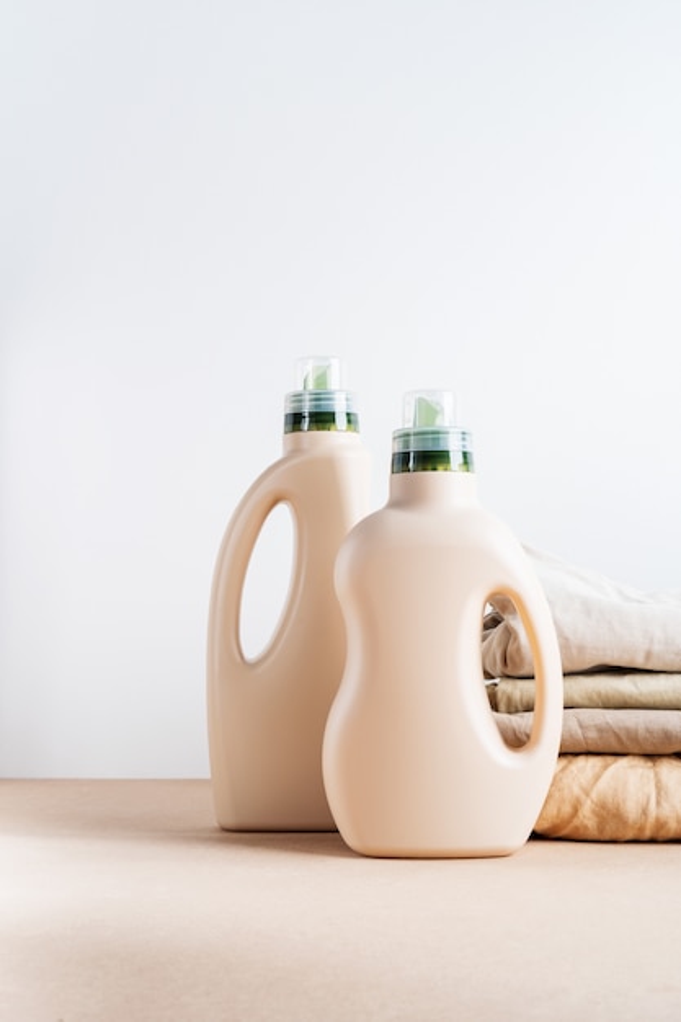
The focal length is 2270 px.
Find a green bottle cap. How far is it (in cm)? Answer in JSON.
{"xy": [431, 435], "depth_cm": 136.5}
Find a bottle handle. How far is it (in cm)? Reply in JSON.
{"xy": [240, 562], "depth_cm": 143.8}
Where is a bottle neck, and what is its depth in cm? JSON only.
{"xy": [433, 488], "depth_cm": 135.9}
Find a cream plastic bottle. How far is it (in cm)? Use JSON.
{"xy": [309, 621], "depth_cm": 142.8}
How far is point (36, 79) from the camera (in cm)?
179.7
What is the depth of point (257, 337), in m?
1.774
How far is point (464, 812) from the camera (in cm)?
132.0
